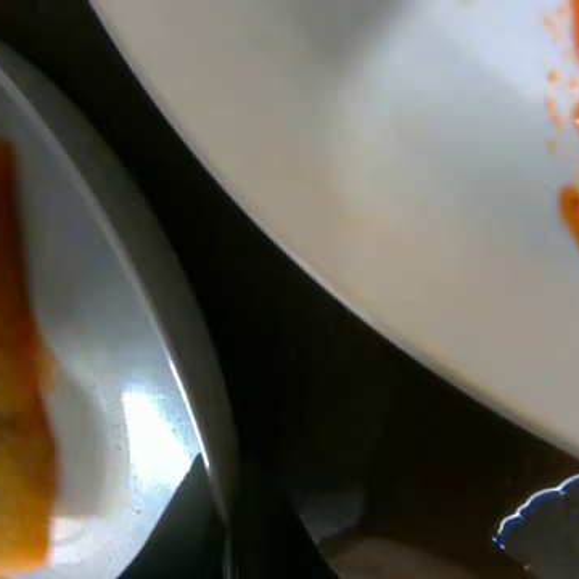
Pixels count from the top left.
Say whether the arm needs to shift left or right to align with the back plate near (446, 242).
right
